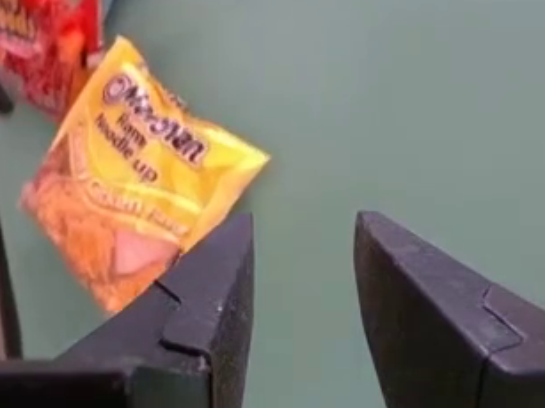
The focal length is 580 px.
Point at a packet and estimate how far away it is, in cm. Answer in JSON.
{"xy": [144, 176], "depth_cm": 29.4}
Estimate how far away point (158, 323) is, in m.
0.064
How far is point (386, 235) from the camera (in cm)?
9.3
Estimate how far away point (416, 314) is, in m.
0.077
